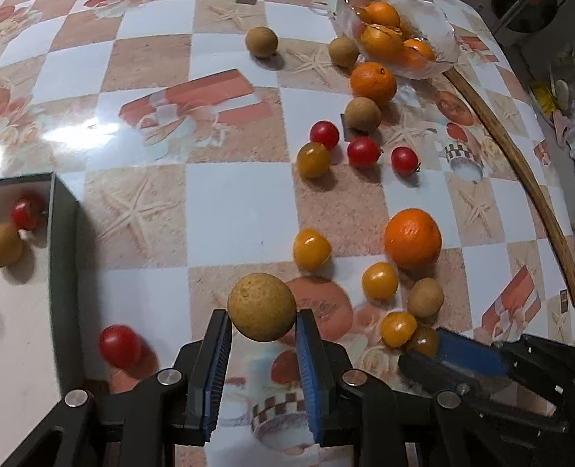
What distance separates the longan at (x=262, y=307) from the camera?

The camera sees the longan at (x=262, y=307) at a depth of 107 mm.

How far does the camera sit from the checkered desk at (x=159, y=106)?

The camera sees the checkered desk at (x=159, y=106) at a depth of 186 mm.

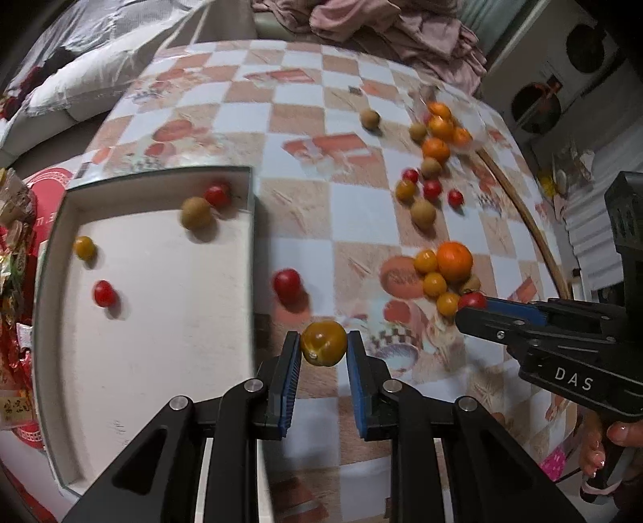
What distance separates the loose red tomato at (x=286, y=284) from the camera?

The camera sees the loose red tomato at (x=286, y=284) at a depth of 173 mm.

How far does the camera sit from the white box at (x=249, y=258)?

The camera sees the white box at (x=249, y=258) at a depth of 155 mm.

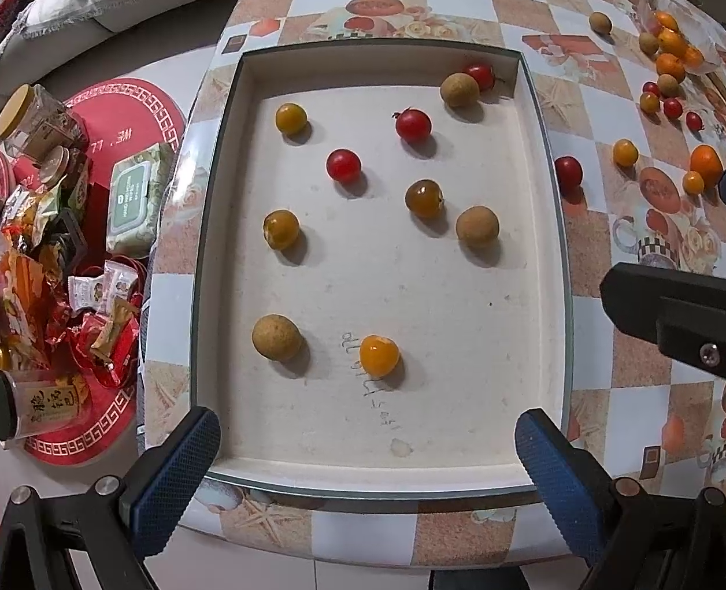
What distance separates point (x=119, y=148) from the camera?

The camera sees point (x=119, y=148) at a depth of 479 mm.

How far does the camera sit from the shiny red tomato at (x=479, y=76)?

The camera sees the shiny red tomato at (x=479, y=76) at a depth of 215 mm.

